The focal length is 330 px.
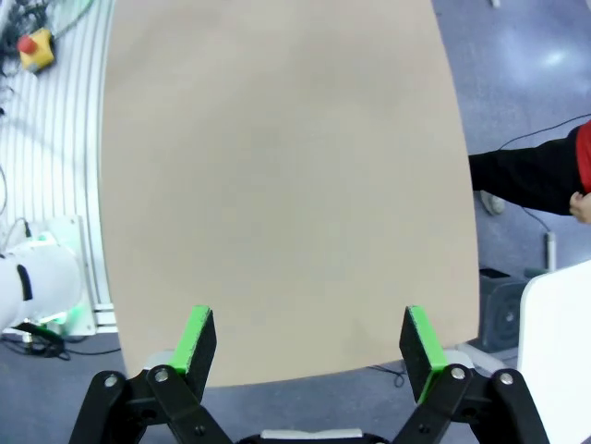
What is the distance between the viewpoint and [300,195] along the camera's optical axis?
485 mm

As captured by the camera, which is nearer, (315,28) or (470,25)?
(315,28)

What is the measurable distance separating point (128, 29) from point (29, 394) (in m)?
1.78

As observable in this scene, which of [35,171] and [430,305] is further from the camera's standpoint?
[35,171]

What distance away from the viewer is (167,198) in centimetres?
46.2

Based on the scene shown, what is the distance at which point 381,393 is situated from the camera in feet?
4.69

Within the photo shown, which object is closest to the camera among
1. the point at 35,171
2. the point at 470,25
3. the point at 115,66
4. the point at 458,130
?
the point at 115,66

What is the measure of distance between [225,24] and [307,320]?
48.9 centimetres

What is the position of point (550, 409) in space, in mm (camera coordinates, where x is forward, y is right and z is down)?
(564, 627, 444)

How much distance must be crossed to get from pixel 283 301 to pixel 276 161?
204 millimetres

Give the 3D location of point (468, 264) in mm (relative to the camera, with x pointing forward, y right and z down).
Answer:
(521, 294, 59)

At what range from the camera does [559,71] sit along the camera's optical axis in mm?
1586

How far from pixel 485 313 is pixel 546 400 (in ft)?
1.58

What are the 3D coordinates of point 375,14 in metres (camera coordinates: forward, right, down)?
(0.500, 0.140, -0.383)

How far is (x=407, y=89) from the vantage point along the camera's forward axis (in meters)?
0.51

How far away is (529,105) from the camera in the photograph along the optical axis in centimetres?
154.0

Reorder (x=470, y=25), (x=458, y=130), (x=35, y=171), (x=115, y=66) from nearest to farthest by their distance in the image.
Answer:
(x=115, y=66) → (x=458, y=130) → (x=35, y=171) → (x=470, y=25)

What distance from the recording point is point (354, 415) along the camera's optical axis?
4.642 feet

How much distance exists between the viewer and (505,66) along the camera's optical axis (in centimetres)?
152.6

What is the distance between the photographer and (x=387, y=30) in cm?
50.3

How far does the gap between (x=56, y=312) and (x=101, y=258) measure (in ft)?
0.46

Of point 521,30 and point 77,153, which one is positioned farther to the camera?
point 521,30

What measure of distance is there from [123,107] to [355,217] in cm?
40.2
